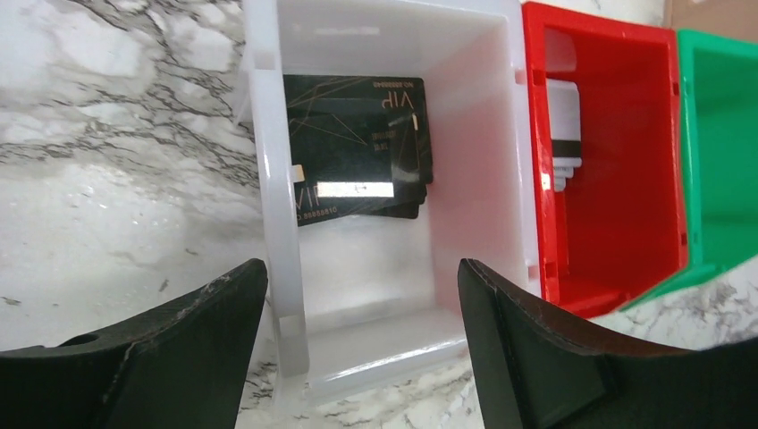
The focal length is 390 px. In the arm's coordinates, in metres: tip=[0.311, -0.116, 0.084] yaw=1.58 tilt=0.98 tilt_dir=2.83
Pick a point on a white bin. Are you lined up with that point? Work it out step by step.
White bin: at (364, 268)
Spot straight below the gripper: (312, 257)
Error right in the picture ≈ 0.031 m
Error up in the picture ≈ -0.008 m
Picture right, in the arm's axes = (cos(yaw), sin(yaw)) = (cos(1.58), sin(1.58)) = (-0.009, 1.000)
Picture up, in the arm's axes = (-sin(yaw), cos(yaw)) = (-1.000, -0.009)
Move = error right × picture right + error up × picture up = 0.031 × (-0.009, 1.000) + (-0.008) × (-1.000, -0.009) = (0.008, 0.031) m
New position = tip + move = (0.311, -0.116) + (0.008, 0.031) = (0.319, -0.085) m
Distance to move = √(0.008² + 0.031²) = 0.032 m
Lined up (within 0.02 m)? 0.032 ≥ 0.02, so no
